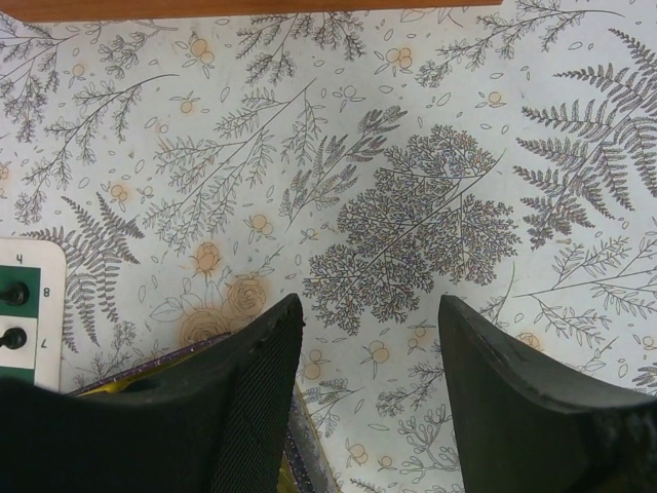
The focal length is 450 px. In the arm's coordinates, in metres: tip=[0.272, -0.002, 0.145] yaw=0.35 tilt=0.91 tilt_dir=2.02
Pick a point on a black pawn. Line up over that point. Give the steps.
Black pawn: at (14, 338)
Spot straight below the gripper: (402, 284)
Gap right in the picture: about -0.278 m
Gap up in the picture: about -0.038 m
Picture right, in the arm's axes = (cos(yaw), sin(yaw)) = (cos(0.35), sin(0.35)) = (0.939, 0.343)
Picture up, in the arm's axes = (-sin(yaw), cos(yaw)) = (-0.343, 0.939)
Move = gap right * picture right + gap up * picture up = -0.278 * (0.939, 0.343) + (-0.038) * (-0.343, 0.939) = (-0.248, -0.131) m
Target = tip + move = (0.272, -0.002) + (-0.248, -0.131) = (0.024, -0.133) m
Distance to move = sqrt((-0.248)^2 + (-0.131)^2) = 0.280 m
Lined up before the move (within 0.02 m)? 0.280 >= 0.02, so no
